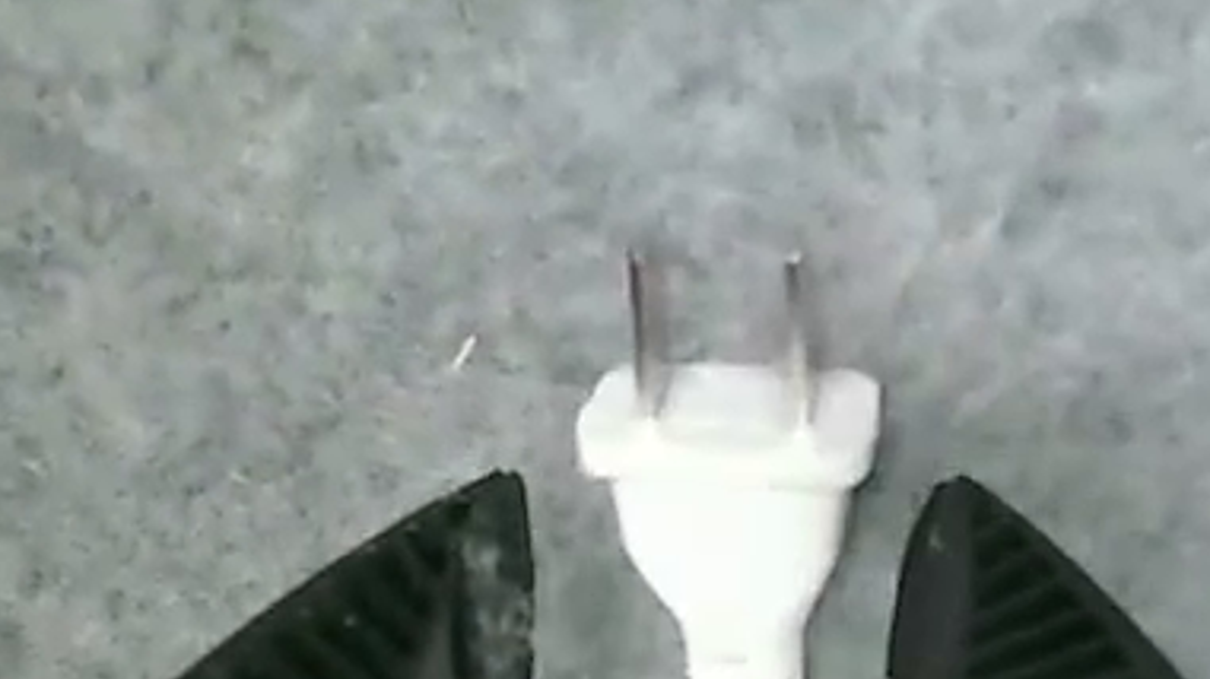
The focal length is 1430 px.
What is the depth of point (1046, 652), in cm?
9.9
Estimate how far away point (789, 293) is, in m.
0.121
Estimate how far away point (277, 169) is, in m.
0.128
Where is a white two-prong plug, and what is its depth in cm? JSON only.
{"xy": [735, 464], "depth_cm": 11.9}
